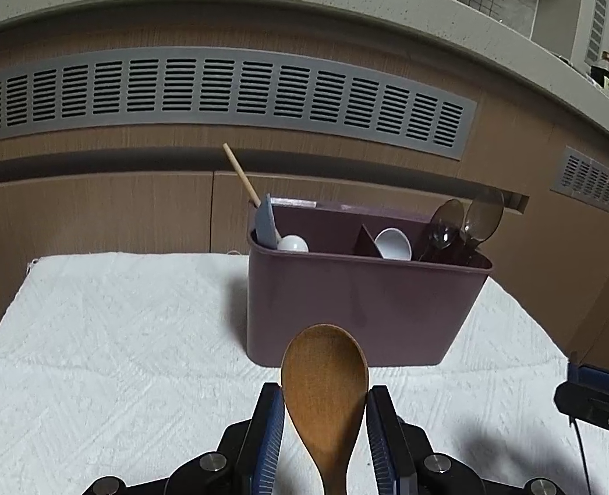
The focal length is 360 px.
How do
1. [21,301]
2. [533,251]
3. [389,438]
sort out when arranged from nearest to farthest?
1. [389,438]
2. [21,301]
3. [533,251]

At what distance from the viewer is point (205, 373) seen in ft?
0.833

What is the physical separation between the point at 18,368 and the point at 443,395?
0.360 metres

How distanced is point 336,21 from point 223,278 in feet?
0.963

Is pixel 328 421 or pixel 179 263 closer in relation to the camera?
pixel 328 421

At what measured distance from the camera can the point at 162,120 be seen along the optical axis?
33.1 cm

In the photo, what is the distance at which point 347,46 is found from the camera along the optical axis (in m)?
0.332

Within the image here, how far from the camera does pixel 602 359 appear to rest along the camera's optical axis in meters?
0.616

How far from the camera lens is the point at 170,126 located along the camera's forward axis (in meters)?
0.336

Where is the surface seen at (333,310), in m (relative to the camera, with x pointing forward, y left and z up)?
(0.250, -0.021, -0.044)

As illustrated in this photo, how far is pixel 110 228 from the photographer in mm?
372

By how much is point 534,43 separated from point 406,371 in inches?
16.42

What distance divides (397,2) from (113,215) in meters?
0.374

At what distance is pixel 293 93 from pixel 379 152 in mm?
120

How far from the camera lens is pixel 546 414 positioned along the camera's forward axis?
0.252 m

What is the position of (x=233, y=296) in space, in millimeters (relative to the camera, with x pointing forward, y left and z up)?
(344, 70, -47)

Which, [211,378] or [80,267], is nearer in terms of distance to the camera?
[211,378]

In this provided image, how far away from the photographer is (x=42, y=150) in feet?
1.003

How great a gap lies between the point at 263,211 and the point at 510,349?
30.3 cm

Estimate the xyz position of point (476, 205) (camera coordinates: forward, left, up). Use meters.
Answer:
(0.280, -0.145, 0.039)

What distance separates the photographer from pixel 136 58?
0.959 feet

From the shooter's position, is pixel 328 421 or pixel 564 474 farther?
pixel 564 474

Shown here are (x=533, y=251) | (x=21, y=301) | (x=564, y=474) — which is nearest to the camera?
(x=564, y=474)
